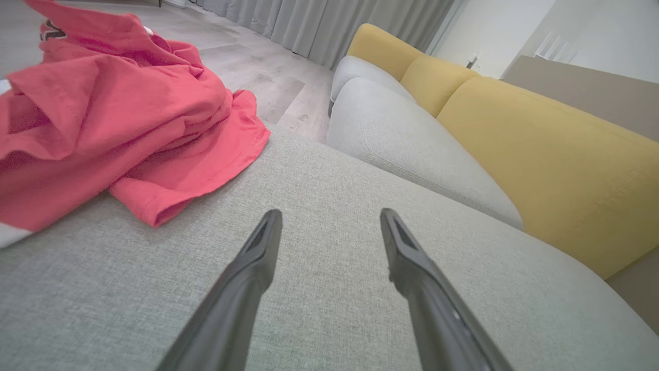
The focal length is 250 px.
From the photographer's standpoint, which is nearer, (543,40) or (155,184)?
(155,184)

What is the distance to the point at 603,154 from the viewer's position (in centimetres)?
63.8

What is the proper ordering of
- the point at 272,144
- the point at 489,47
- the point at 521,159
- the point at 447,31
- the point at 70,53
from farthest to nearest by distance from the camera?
the point at 447,31, the point at 489,47, the point at 521,159, the point at 272,144, the point at 70,53

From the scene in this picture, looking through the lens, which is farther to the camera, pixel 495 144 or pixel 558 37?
pixel 558 37

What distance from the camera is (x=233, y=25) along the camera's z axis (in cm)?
295.0

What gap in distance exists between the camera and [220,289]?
0.071 m

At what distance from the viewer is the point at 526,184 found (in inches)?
32.03

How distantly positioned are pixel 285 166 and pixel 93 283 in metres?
0.199

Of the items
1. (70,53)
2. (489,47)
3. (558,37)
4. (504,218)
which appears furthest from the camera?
(489,47)

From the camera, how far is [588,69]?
42.38 inches

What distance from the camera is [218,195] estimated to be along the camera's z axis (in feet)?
0.699

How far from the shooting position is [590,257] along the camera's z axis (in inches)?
26.66

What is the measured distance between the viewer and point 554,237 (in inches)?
27.16

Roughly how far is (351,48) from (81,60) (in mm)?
2875

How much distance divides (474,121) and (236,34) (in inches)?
100.61

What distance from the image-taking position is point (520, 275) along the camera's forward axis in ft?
1.057

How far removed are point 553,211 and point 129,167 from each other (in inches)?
37.23

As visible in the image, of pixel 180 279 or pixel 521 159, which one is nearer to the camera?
pixel 180 279

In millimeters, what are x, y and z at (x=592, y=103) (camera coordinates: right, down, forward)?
(1117, -401, 1011)

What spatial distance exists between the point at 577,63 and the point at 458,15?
5.568 ft

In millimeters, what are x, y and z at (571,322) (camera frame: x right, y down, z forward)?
(291, 151, 289)

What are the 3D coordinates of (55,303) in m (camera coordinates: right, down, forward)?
(-0.137, 0.053, 0.118)

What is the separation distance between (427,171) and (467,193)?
128 millimetres
